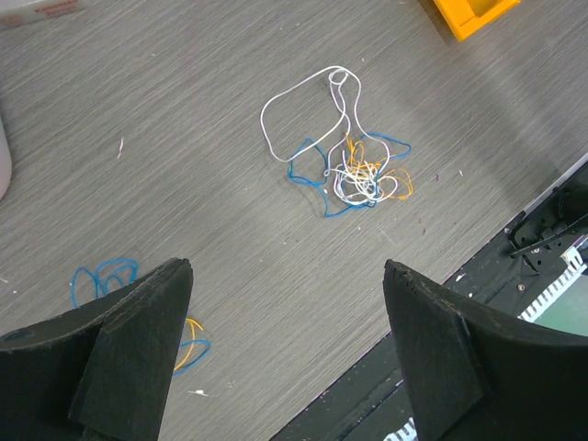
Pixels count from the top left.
Lining my fingers up with the yellow bin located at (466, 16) takes a sideways move of twenty-one centimetres right.
Along the gripper's pointing direction, the yellow bin lies ahead of the fingertips by thirty-eight centimetres.
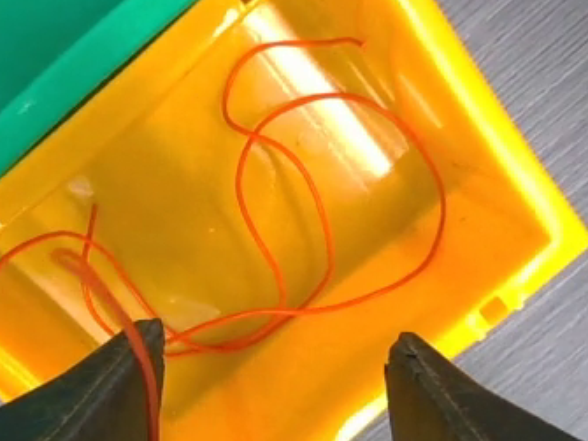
Along the gripper's pointing direction, the yellow bin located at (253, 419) lies ahead of the fingertips by three centimetres.
